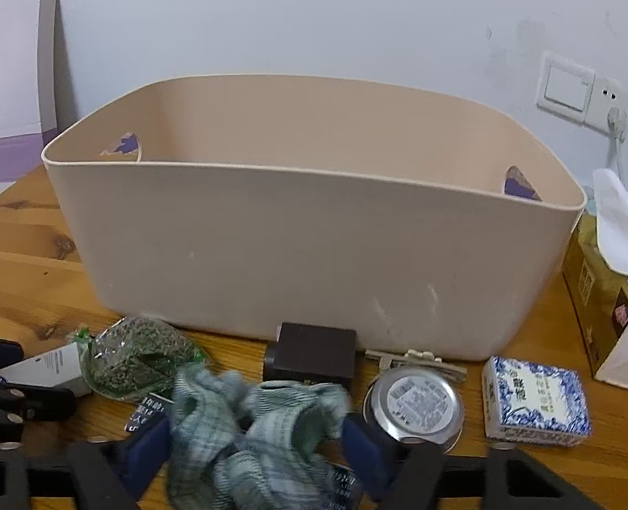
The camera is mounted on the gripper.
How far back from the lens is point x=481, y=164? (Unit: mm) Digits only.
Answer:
328
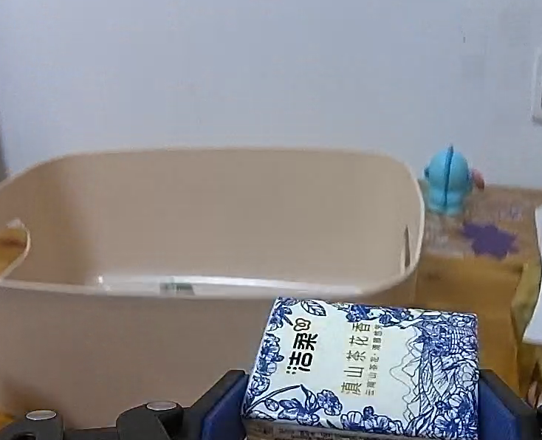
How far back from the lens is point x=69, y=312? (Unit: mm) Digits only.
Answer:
239
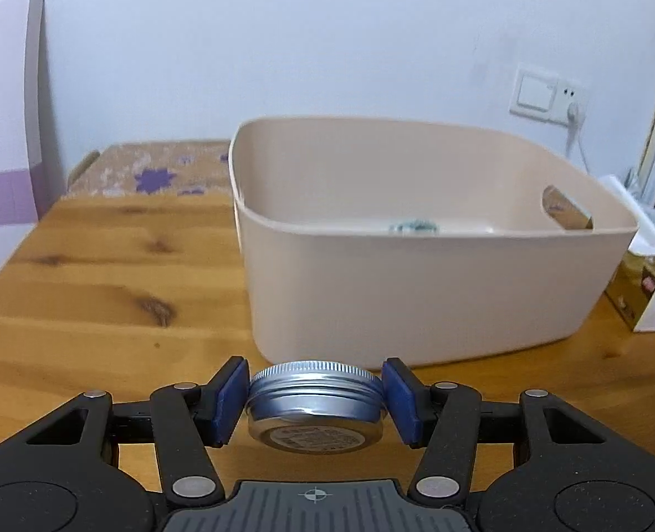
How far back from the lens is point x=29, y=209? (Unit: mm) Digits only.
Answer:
528
